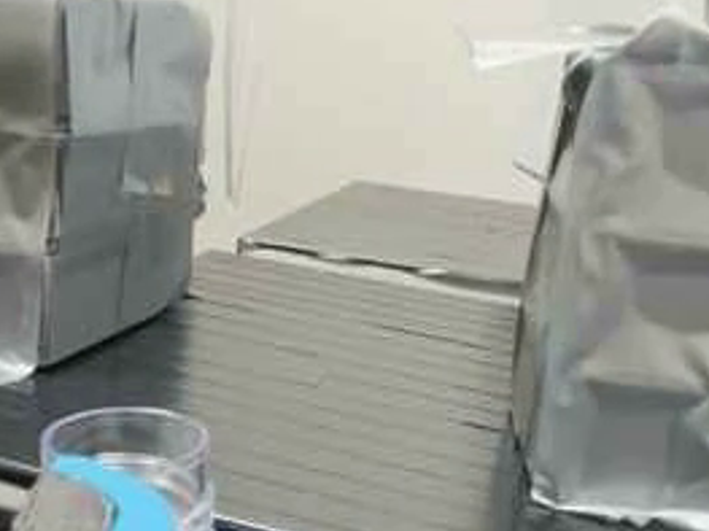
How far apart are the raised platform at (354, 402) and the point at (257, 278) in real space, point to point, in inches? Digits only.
5.5
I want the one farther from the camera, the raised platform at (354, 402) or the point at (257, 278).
point at (257, 278)
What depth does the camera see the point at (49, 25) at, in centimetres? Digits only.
32.6
